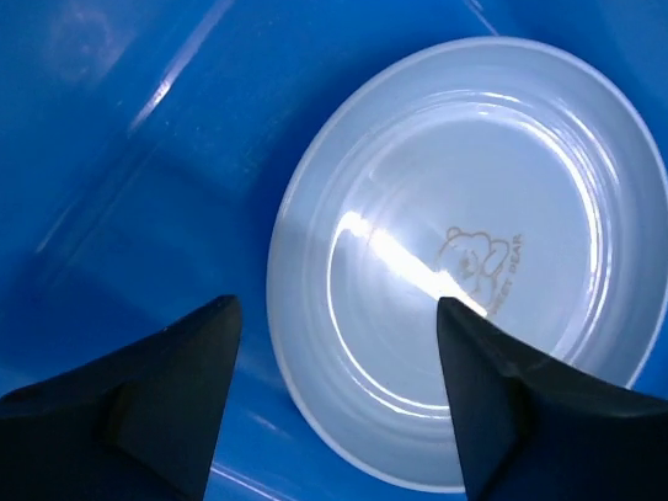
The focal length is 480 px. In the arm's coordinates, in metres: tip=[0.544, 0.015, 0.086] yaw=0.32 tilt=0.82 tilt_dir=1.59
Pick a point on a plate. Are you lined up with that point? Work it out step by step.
Plate: at (490, 176)
Going straight down, the gripper lands at: (320, 287)
Offset right in the picture ≈ 0.075 m
Offset up in the picture ≈ 0.043 m
Picture right, in the arm's axes = (cos(yaw), sin(yaw)) = (cos(0.32), sin(0.32)) = (0.949, 0.315)
Picture up, in the arm's axes = (-sin(yaw), cos(yaw)) = (-0.315, 0.949)
Move = offset right × picture right + offset up × picture up = 0.075 × (0.949, 0.315) + 0.043 × (-0.315, 0.949) = (0.058, 0.064) m
Target = tip + move = (0.544, 0.015) + (0.058, 0.064) = (0.602, 0.079) m
Length of the move = √(0.058² + 0.064²) = 0.086 m
Lined up (within 0.02 m)? 0.086 ≥ 0.02, so no
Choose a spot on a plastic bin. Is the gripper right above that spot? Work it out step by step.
Plastic bin: at (151, 92)
Going straight down, the gripper lands at: (320, 287)
Offset right in the picture ≈ -0.056 m
Offset up in the picture ≈ 0.069 m
Picture right, in the arm's axes = (cos(yaw), sin(yaw)) = (cos(0.32), sin(0.32)) = (0.949, 0.315)
Picture up, in the arm's axes = (-sin(yaw), cos(yaw)) = (-0.315, 0.949)
Move = offset right × picture right + offset up × picture up = -0.056 × (0.949, 0.315) + 0.069 × (-0.315, 0.949) = (-0.075, 0.048) m
Target = tip + move = (0.544, 0.015) + (-0.075, 0.048) = (0.469, 0.063) m
Length of the move = √((-0.075)² + 0.048²) = 0.089 m
Lined up (within 0.02 m)? 0.089 ≥ 0.02, so no
